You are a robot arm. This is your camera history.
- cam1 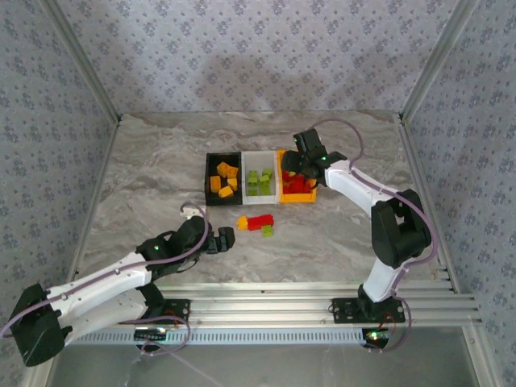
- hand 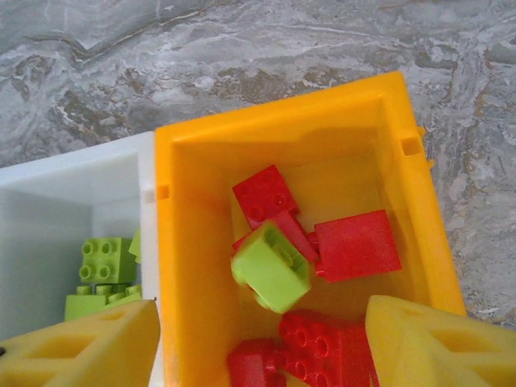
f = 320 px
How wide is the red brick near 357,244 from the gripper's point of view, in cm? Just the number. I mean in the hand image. 3.8
